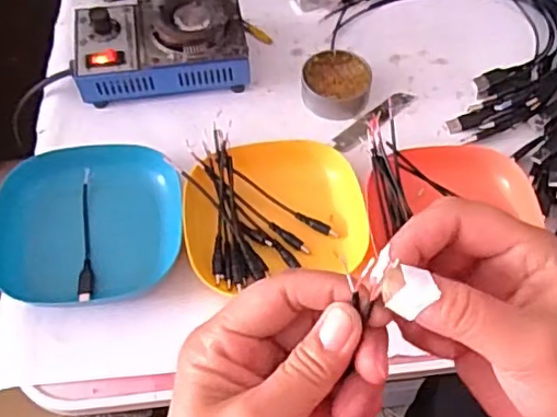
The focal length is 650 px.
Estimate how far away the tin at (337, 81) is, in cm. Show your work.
Edges: (301, 83), (372, 83)
Real size ≈ 6.6 cm
Size in pixels = 372 − 301 = 71 px
Distance from the camera = focal length × real size ÷ size in pixels = 650 × 6.6 ÷ 71 = 60.4 cm
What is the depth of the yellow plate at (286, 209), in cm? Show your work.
Edges: (182, 216), (369, 217)
Real size ≈ 15.2 cm
Size in pixels = √((369 − 182)² + (217 − 216)²) = 187 px
Distance from the camera = focal length × real size ÷ size in pixels = 650 × 15.2 ÷ 187 = 52.8 cm
